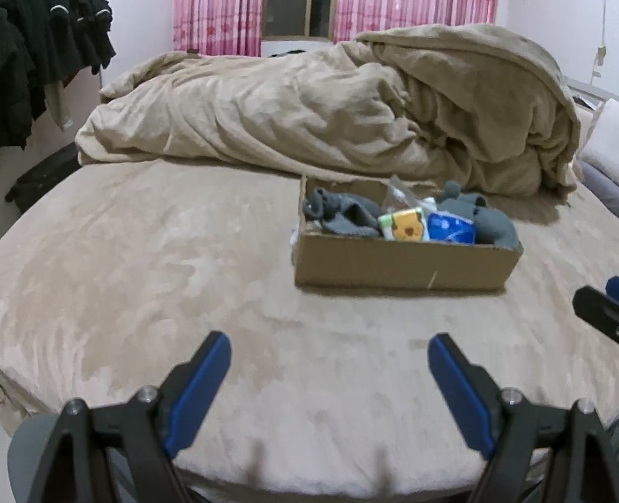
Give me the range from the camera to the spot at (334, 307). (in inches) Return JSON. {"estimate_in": 10.8}
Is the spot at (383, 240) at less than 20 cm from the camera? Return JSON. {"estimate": false}
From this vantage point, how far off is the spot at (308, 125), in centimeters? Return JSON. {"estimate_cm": 45.8}
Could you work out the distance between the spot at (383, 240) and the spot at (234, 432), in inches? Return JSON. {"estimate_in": 8.0}
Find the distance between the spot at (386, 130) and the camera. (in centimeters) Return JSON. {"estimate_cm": 44.4}
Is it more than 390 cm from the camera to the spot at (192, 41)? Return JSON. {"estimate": false}
